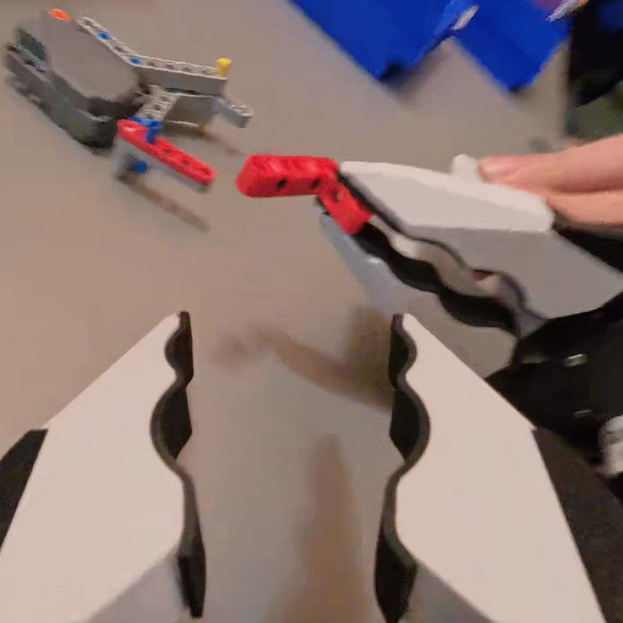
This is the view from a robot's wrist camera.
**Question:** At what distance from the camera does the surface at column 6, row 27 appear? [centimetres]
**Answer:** About 24.1 centimeters.

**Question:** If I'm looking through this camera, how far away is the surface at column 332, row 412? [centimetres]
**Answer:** About 21.3 centimeters.

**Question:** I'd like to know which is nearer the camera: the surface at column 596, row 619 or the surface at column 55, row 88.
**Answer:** The surface at column 596, row 619.

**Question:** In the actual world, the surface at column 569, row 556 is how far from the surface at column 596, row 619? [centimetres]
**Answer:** About 0.9 centimeters.

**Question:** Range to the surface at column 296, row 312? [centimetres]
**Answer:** About 23.7 centimeters.

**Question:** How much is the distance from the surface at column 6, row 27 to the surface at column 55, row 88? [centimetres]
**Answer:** About 5.9 centimeters.

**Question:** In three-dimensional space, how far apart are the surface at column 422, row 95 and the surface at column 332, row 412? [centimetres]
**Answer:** About 38.9 centimeters.

